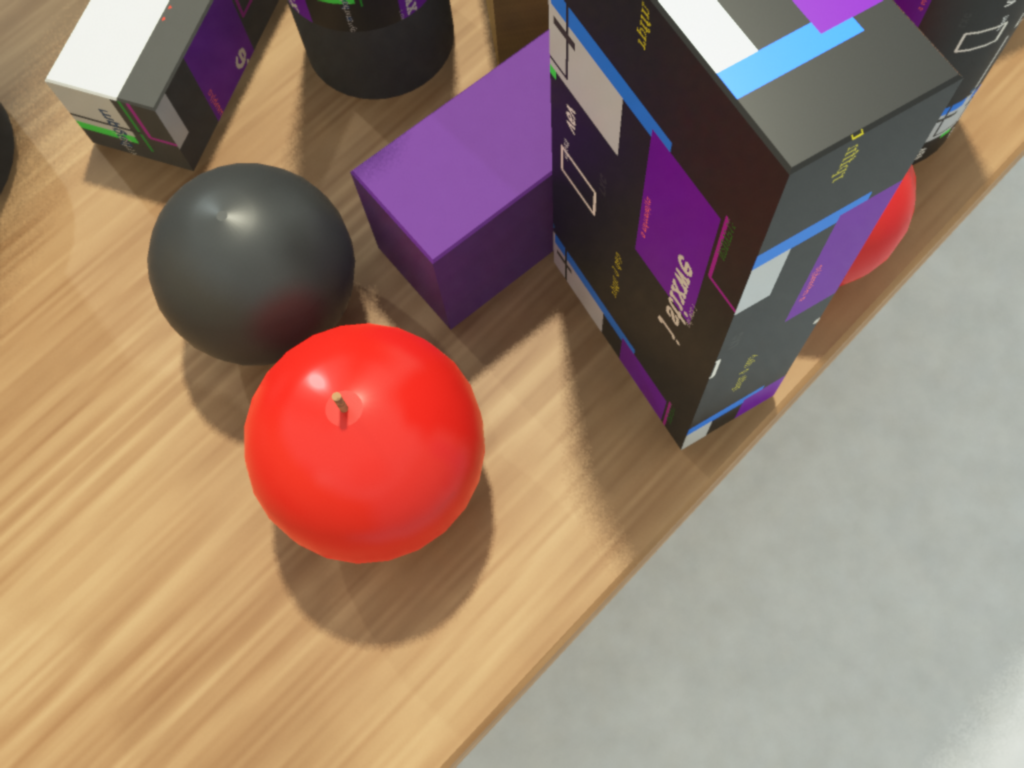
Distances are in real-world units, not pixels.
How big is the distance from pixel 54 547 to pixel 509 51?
0.785ft

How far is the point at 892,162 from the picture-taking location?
0.202 meters

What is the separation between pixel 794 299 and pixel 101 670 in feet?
0.803

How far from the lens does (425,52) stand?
1.258 ft

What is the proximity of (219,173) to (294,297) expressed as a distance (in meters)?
0.047

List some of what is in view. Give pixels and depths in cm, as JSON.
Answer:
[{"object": "ball", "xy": [250, 263], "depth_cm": 30.5}]

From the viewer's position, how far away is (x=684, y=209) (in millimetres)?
230

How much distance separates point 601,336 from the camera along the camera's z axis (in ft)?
1.177

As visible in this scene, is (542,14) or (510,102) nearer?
(510,102)

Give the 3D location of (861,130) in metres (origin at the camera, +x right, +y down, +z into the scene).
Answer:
(0.062, -0.045, 0.179)

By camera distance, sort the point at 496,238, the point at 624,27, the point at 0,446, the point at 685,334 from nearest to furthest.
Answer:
the point at 624,27 < the point at 685,334 < the point at 496,238 < the point at 0,446

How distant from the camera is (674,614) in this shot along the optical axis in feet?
3.951

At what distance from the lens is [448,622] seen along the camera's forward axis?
1.075 feet

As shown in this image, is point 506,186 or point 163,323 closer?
point 506,186

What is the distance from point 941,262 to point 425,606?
3.926ft

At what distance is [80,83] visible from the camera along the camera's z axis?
35.7 centimetres

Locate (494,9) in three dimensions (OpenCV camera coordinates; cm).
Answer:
(-0.6, -13.2, 35.6)

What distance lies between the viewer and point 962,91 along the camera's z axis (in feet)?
1.081
